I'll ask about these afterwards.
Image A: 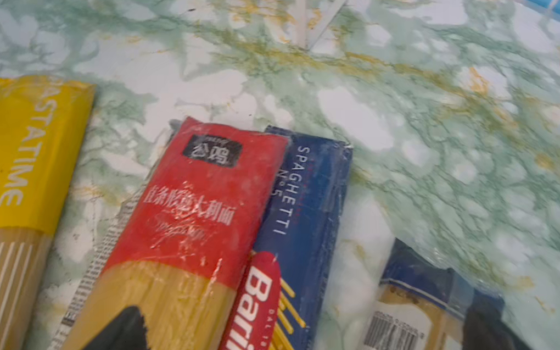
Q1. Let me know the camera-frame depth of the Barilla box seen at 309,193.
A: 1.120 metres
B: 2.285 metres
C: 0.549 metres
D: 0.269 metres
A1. D

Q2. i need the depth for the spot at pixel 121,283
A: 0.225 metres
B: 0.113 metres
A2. A

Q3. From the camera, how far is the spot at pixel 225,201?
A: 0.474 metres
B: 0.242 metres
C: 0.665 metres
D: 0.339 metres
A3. B

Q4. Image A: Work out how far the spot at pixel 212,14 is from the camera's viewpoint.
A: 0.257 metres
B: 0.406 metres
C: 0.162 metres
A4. B

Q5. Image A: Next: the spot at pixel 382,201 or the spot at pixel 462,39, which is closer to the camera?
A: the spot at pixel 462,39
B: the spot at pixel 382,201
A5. B

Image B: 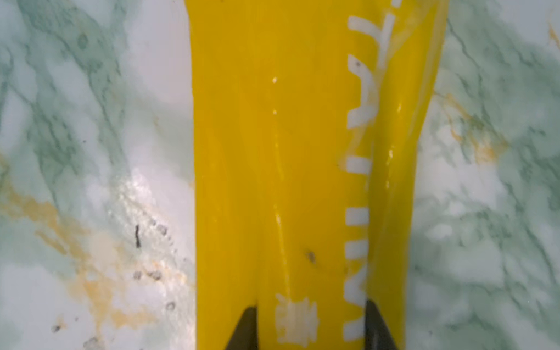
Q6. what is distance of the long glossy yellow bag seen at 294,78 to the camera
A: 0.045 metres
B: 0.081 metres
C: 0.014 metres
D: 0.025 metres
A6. B

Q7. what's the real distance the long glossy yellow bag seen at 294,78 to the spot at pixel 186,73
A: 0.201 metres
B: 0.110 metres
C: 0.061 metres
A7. C

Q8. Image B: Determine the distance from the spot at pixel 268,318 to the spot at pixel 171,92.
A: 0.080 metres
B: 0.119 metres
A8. A

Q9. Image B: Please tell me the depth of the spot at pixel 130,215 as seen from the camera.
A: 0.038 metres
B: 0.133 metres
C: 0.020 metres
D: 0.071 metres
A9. B

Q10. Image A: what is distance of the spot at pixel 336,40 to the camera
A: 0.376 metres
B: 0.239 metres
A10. A

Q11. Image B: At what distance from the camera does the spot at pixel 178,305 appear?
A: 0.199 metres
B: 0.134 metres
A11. B

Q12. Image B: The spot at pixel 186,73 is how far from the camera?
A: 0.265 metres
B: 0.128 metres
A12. B

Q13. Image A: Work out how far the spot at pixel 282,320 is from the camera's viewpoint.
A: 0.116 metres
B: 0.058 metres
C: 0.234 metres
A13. C

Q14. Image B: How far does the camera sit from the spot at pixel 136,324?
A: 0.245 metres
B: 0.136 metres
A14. B

